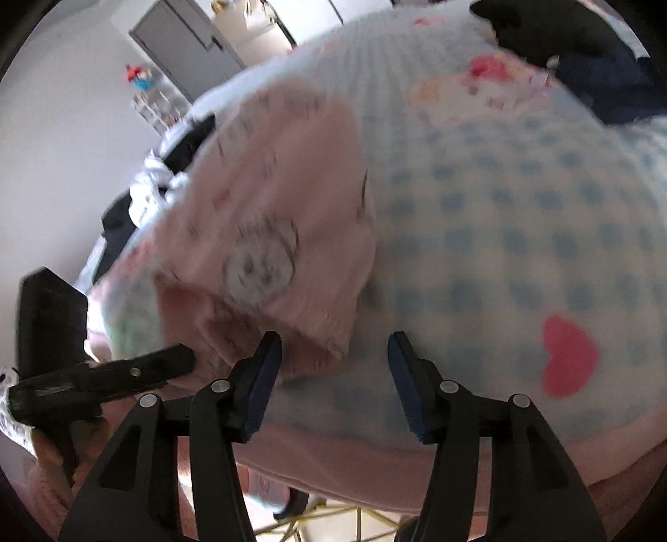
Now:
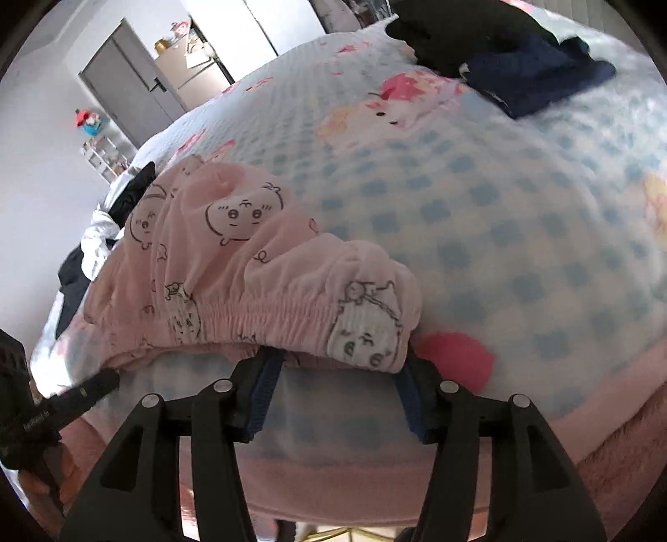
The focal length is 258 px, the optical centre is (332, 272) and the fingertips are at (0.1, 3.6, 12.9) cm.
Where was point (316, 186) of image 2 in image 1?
[419, 151]
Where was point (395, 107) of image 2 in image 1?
[489, 88]
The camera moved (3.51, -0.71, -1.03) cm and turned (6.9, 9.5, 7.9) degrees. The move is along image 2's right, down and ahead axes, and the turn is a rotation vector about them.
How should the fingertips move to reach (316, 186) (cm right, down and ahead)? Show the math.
In image 1: (419, 151)
Lens distortion: too large to triangulate
Estimated depth ~ 19.5 cm
Right of the camera ~ -1.3 cm
Down from the camera ~ -6.8 cm
From the fingertips = (right, down, depth) - fingertips = (-1.3, -6.8, 19.5) - (0.1, 3.6, 12.9) = (-1.4, -10.4, 6.6) cm
Is that point where the fingertips would close? no
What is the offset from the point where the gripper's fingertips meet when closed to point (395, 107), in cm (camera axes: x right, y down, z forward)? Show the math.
In image 1: (489, 88)
Lens distortion: too large to triangulate
Estimated depth ~ 23.5 cm
Right of the camera ~ 6.9 cm
Down from the camera ~ -18.1 cm
From the fingertips = (right, down, depth) - fingertips = (6.9, -18.1, 23.5) - (0.1, 3.6, 12.9) = (6.8, -21.7, 10.6) cm
Is that point where the fingertips would close? no
